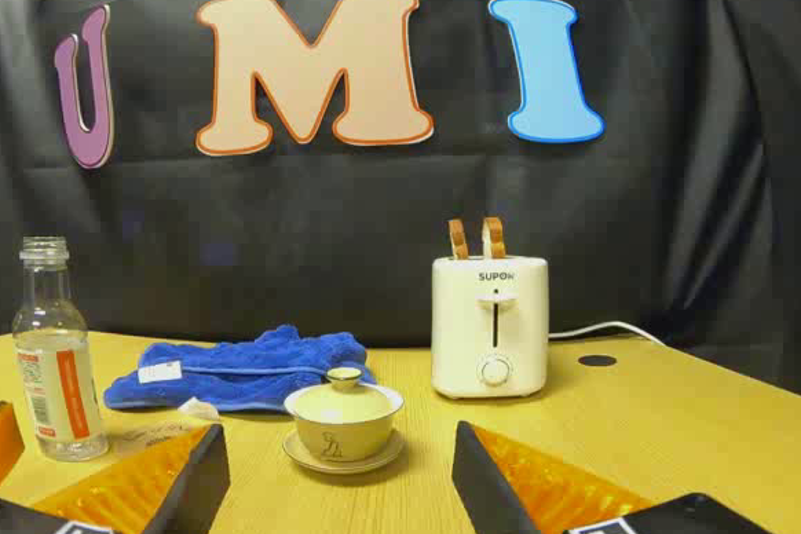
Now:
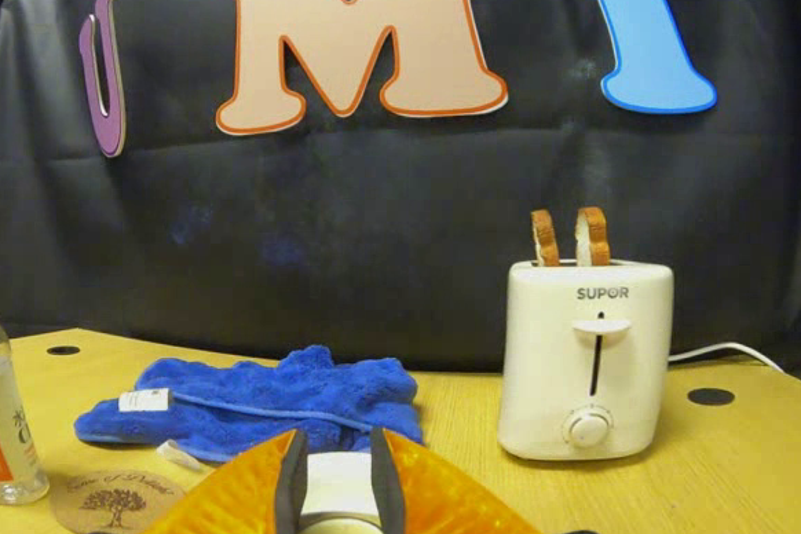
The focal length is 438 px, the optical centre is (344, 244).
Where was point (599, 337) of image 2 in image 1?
[495, 305]
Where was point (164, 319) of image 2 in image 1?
[133, 315]
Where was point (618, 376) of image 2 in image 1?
[511, 333]
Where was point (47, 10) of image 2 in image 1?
[18, 20]
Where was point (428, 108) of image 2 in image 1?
[370, 138]
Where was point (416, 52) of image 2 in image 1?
[362, 92]
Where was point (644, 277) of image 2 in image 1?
[527, 265]
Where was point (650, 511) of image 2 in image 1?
[549, 429]
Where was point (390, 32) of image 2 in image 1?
[343, 74]
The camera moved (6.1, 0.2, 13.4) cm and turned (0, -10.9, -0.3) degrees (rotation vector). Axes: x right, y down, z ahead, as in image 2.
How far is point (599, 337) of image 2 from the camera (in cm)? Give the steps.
Same point in image 1: (495, 305)
Lens distortion: too large to triangulate
Estimated depth ≈ 25.6 cm
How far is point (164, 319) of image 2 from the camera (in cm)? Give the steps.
Same point in image 1: (133, 315)
Lens distortion: too large to triangulate
Estimated depth ≈ 65.3 cm
